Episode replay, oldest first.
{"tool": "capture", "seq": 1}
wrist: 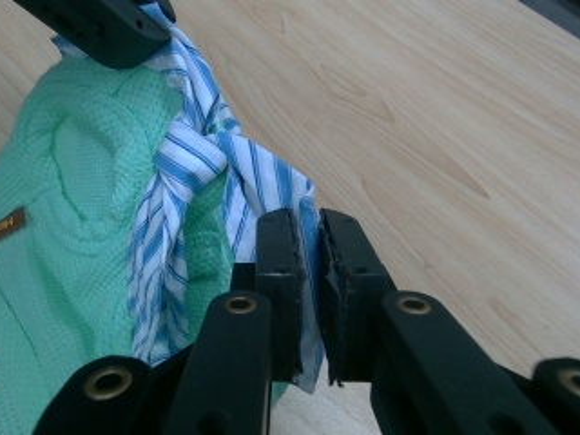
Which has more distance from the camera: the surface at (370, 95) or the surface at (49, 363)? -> the surface at (370, 95)
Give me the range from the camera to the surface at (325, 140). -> about 23.2 cm
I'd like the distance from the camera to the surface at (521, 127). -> about 26.0 cm
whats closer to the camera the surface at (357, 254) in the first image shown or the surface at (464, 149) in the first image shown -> the surface at (357, 254) in the first image shown
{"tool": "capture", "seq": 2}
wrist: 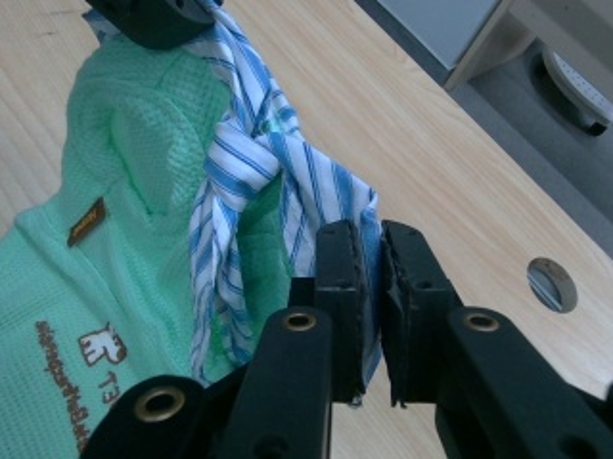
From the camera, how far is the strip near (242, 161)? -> about 9.9 cm
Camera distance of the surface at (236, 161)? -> about 9.8 cm
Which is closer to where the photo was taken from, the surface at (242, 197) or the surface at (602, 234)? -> the surface at (242, 197)
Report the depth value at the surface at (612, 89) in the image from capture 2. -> about 102.9 cm
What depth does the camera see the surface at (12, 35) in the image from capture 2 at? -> about 30.7 cm
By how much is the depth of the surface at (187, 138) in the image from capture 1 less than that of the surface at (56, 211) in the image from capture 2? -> 13.5 cm
